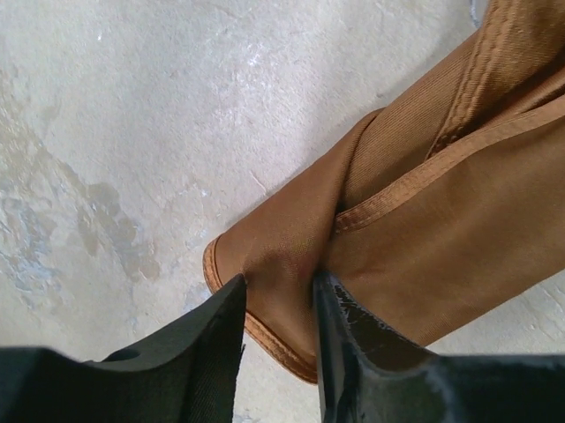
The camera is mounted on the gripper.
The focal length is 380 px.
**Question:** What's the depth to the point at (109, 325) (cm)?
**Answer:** 23.6 centimetres

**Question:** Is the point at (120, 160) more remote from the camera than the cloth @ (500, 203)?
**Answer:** yep

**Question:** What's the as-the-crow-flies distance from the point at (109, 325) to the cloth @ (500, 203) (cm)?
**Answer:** 22.4 centimetres

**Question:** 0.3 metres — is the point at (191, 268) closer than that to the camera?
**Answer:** yep

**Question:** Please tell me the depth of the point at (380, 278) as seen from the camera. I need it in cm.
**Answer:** 14.9 centimetres

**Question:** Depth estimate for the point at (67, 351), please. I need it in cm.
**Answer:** 26.2 centimetres

